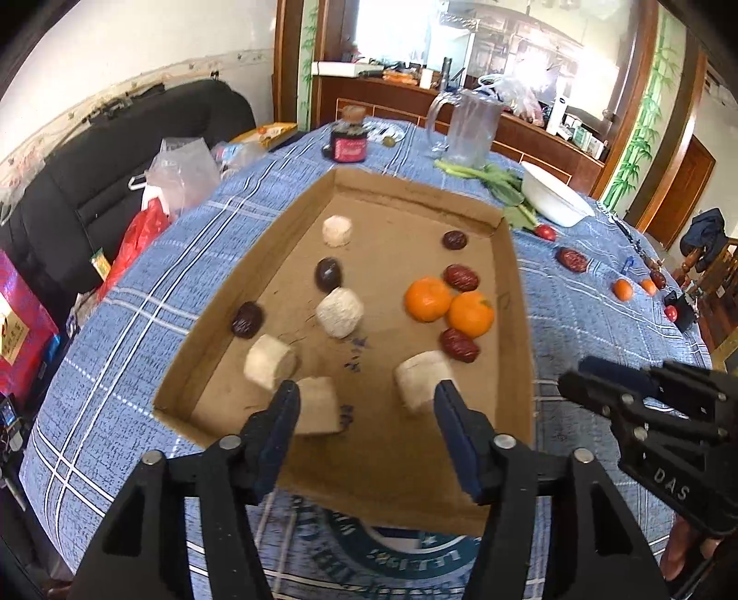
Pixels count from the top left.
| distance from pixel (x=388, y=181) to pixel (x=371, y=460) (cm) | 27.4 |
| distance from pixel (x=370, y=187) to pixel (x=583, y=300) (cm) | 28.5 |
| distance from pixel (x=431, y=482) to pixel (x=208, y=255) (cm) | 26.0 |
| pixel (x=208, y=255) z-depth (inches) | 9.2 |
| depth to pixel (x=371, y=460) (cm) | 14.7 |
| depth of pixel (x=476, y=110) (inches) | 13.4 |
